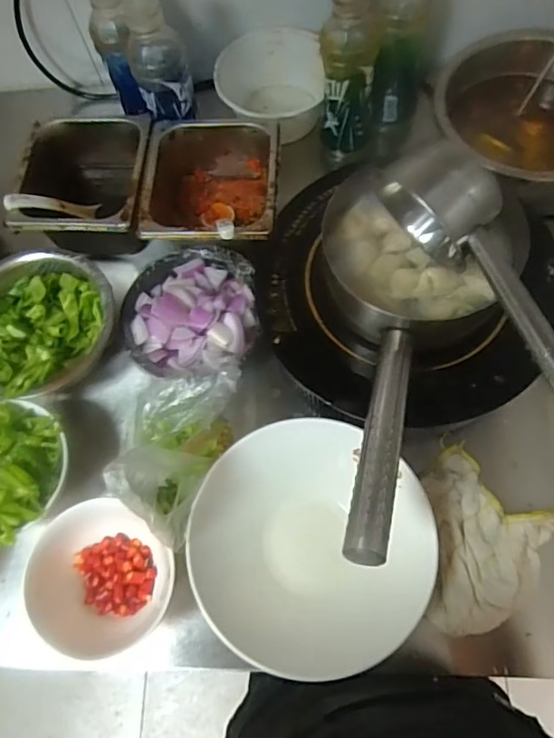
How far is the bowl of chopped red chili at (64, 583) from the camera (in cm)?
54.6
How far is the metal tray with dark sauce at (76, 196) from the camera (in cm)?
72.2
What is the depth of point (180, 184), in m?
0.638
